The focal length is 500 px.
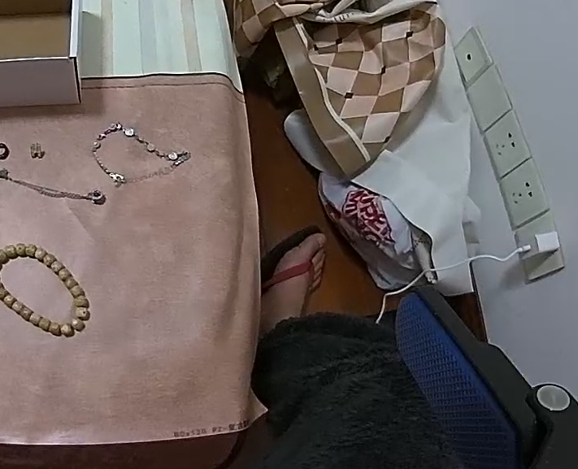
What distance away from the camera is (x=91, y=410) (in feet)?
1.13

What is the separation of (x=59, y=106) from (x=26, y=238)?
0.421 ft

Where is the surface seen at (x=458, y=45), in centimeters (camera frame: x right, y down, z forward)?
(33.2, -33.5, 86.2)

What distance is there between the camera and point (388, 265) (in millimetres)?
870

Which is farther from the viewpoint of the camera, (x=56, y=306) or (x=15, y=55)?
(x=15, y=55)

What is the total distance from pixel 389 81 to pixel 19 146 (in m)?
0.62

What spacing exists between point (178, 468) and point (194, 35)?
16.13 inches

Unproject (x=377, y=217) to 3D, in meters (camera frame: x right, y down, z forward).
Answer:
(0.138, -0.023, 0.773)

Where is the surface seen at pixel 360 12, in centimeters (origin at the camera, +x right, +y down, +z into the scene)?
(14.5, -39.9, 85.7)

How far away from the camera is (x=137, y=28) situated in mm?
455

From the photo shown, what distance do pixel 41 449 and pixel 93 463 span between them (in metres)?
0.04

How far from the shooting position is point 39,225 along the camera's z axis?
0.37 metres

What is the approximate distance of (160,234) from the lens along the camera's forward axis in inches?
15.84

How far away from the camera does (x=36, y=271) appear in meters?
0.36

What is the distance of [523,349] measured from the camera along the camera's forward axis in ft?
2.60

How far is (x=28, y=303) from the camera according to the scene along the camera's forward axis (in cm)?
35.1

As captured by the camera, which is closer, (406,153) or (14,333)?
(14,333)

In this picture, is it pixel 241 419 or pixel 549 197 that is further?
pixel 549 197

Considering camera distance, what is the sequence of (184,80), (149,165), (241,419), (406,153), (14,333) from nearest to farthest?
(14,333), (241,419), (149,165), (184,80), (406,153)

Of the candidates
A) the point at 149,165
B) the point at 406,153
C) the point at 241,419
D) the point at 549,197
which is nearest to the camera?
the point at 241,419

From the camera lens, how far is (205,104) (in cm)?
45.0

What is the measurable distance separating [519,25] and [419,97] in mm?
214

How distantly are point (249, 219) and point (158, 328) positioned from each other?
129mm
